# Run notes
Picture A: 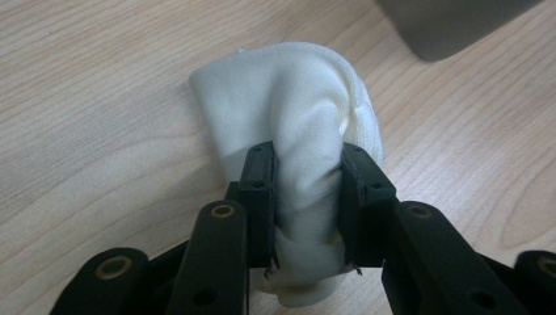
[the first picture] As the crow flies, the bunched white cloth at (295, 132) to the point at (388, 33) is 8.5 cm.
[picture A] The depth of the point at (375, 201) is 7.5 cm.
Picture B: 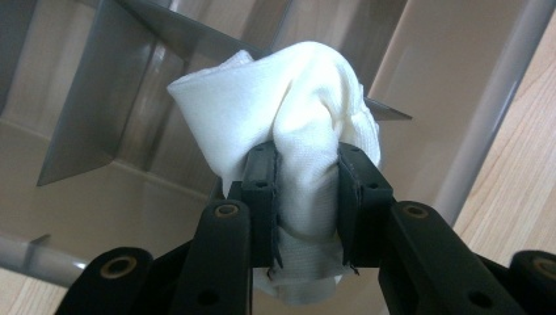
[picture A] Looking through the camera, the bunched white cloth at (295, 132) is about 9.3 cm away.
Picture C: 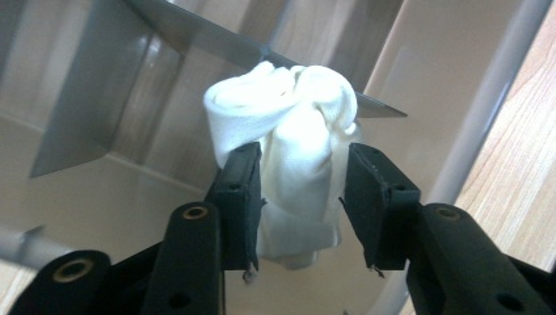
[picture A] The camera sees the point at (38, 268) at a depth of 10.7 cm.
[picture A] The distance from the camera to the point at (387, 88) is 13.4 cm.
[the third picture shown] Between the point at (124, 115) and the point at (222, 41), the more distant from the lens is the point at (124, 115).
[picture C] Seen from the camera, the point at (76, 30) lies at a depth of 14.4 cm.
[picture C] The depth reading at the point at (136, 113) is 15.1 cm.
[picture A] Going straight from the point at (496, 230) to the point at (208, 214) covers 13.4 cm.
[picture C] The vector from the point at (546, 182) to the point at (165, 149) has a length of 23.0 cm.
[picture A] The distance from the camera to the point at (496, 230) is 13.1 cm.
